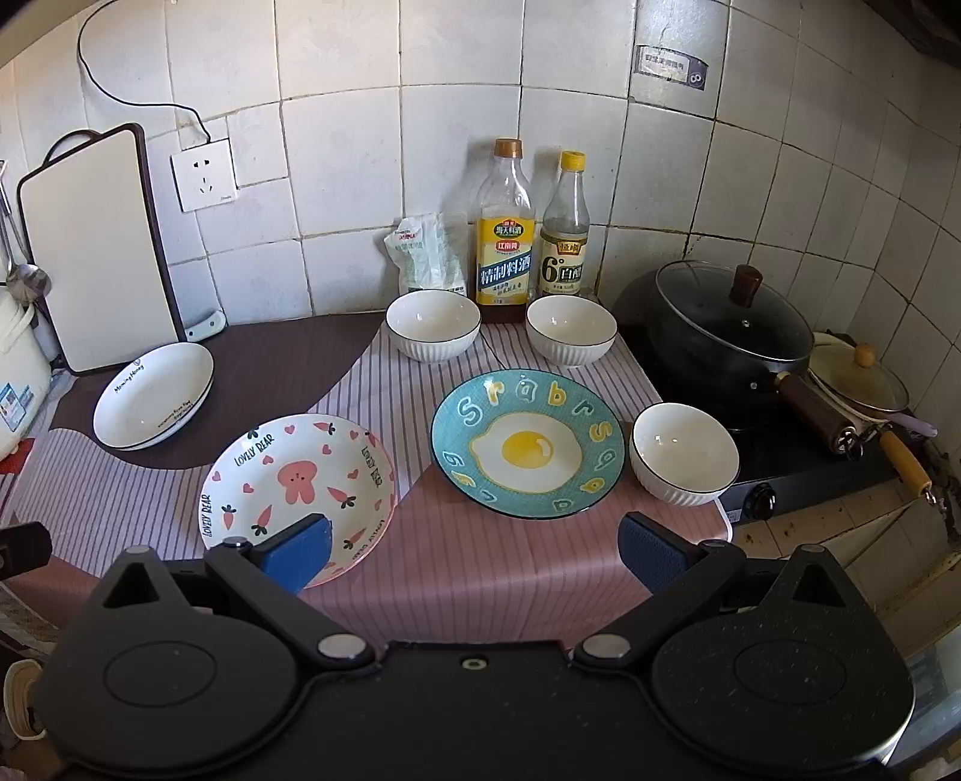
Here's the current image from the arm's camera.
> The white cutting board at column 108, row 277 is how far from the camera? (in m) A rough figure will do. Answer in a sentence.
In camera coordinates, the white cutting board at column 108, row 277 has a depth of 0.46 m.
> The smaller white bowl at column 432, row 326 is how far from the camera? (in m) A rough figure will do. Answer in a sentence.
In camera coordinates, the smaller white bowl at column 432, row 326 has a depth of 0.58 m.
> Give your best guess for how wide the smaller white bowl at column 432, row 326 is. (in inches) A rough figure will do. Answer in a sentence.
The true width of the smaller white bowl at column 432, row 326 is 5 in.
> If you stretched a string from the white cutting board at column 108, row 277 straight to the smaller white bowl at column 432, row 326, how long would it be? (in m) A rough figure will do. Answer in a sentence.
From the white cutting board at column 108, row 277 to the smaller white bowl at column 432, row 326 it is 0.50 m.
